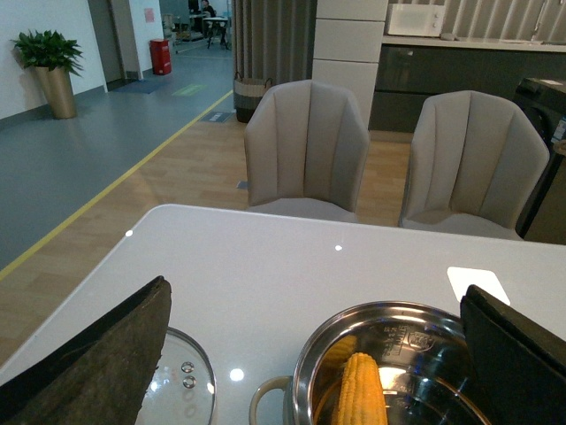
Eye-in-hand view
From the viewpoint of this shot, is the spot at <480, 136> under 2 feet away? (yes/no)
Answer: No.
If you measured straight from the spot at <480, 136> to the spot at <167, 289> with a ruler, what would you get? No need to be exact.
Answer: Approx. 5 feet.
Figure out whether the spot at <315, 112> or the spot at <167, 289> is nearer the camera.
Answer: The spot at <167, 289>.
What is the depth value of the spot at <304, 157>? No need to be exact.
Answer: Approx. 5 feet.
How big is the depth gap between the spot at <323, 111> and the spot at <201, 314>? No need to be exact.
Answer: Approx. 3 feet.
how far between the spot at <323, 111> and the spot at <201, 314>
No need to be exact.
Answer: Approx. 3 feet.
